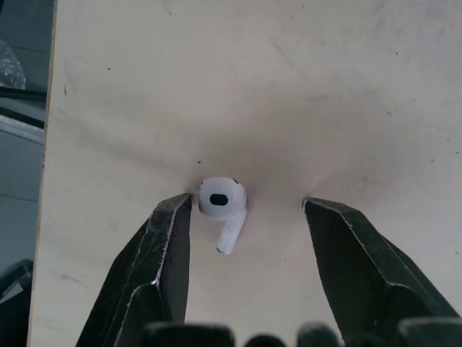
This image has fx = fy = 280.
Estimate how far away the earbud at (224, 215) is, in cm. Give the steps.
Physical size ≈ 1.5 cm
Edge pixels: (206, 215), (245, 215)
Size in the image = 245 - 206 = 39 px
Distance = focal length × physical size / size in the image = 280 × 1.5 / 39 = 10.8 cm
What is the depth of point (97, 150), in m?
0.100
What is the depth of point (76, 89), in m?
0.093
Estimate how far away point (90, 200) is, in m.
0.107
